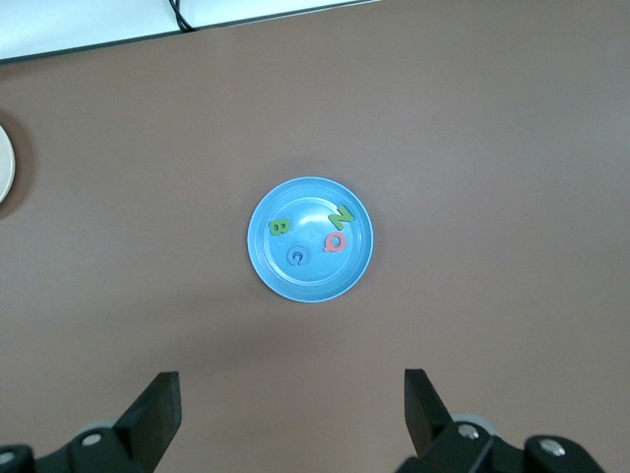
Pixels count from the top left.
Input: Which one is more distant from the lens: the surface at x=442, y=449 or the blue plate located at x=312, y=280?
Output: The blue plate located at x=312, y=280
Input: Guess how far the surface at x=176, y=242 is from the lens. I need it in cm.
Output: ~62.2 centimetres
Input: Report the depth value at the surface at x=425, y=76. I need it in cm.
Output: ~62.3 centimetres
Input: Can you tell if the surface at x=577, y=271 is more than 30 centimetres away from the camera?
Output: Yes
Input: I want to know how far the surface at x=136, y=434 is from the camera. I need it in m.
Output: ~0.115 metres
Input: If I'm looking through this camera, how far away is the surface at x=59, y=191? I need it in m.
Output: ~0.618 metres
